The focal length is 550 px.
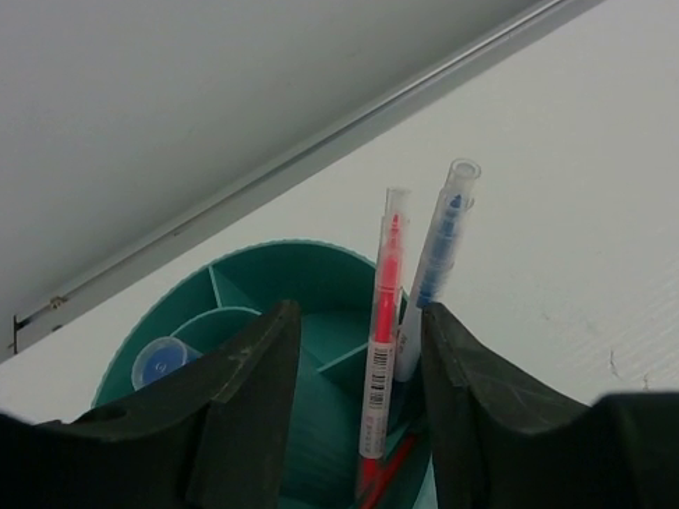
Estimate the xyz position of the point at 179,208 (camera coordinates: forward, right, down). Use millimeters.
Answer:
(458, -131, -38)

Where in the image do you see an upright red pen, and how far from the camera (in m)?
[385, 317], 0.179 m

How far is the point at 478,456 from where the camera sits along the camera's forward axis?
6.2cm

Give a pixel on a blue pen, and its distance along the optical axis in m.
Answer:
(442, 234), 0.145 m

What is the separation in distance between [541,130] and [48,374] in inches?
14.59

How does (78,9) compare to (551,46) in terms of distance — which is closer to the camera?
(78,9)

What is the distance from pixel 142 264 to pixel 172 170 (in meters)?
0.08

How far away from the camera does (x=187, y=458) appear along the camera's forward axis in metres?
0.07

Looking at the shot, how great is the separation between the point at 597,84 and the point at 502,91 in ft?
0.20

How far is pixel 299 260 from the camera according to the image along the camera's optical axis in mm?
246

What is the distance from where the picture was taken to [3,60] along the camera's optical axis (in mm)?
341

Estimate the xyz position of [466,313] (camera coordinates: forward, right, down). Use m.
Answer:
(0.293, 0.069, 0.032)

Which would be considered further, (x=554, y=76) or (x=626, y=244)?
(x=554, y=76)

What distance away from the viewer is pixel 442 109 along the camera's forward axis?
37.7cm

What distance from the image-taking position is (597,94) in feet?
1.09

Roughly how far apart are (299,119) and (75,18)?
0.545 ft

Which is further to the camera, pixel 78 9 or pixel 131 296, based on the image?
pixel 131 296

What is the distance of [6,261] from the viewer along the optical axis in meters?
0.44

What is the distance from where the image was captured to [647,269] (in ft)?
0.87

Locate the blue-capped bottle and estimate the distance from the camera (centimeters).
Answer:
(162, 361), 15.2 centimeters
